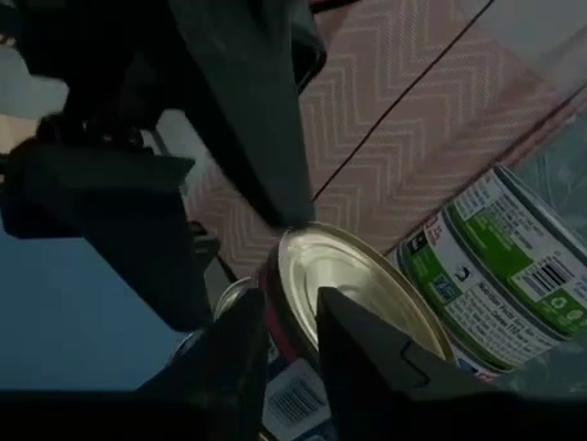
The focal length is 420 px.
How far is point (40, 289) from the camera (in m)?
0.458
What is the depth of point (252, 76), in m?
0.089
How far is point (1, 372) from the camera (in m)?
0.381
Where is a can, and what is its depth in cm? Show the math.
Position in the image: (516, 284)
Edge pixels: (463, 192), (555, 343)
Span in pixels = √((555 - 463)² + (343 - 192)²) = 177 px
Actual span ≈ 8.0 cm
Depth = focal length · actual span / span in pixels = 420 · 8.0 / 177 = 19.0 cm
